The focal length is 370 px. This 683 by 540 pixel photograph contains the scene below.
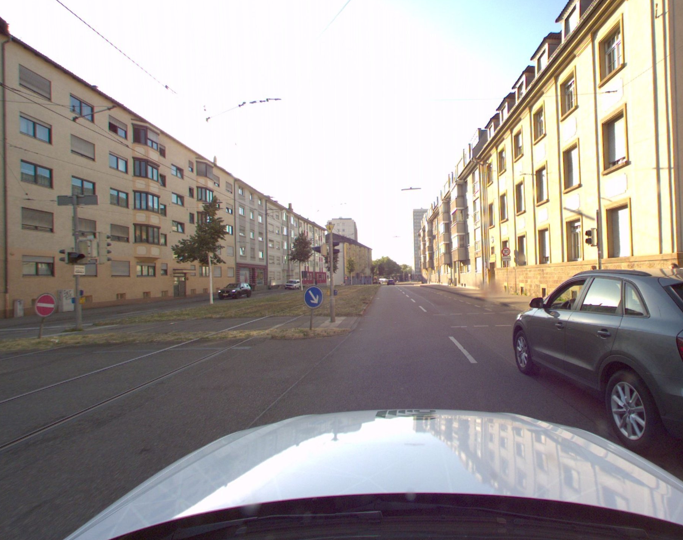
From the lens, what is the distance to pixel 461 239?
38.0 metres

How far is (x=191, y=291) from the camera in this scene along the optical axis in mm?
42116

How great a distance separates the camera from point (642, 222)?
10.9 meters

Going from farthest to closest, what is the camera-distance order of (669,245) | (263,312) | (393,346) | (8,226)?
1. (8,226)
2. (263,312)
3. (669,245)
4. (393,346)

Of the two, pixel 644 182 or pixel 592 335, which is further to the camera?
pixel 644 182

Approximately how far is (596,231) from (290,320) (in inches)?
505

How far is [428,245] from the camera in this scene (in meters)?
66.5

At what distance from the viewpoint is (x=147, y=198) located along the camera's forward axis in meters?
34.6

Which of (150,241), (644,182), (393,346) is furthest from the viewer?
(150,241)

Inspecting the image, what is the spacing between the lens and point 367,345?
8324 millimetres

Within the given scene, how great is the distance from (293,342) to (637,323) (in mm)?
7541

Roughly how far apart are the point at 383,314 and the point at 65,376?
10.6 meters

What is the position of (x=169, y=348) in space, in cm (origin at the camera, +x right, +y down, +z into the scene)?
(-378, 177, 907)

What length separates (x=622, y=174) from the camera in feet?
39.2

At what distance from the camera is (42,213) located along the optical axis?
85.5ft

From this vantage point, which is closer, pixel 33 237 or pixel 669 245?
pixel 669 245

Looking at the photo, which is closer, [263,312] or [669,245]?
[669,245]

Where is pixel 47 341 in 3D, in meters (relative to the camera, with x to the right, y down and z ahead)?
(-7.58, 1.86, 11.08)

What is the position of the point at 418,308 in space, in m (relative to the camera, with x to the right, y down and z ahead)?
(3.97, 1.90, 18.00)

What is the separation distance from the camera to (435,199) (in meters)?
60.5

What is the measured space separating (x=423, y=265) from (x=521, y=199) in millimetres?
54902

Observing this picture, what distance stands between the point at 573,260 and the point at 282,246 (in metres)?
60.3

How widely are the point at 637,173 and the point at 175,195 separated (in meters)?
39.1
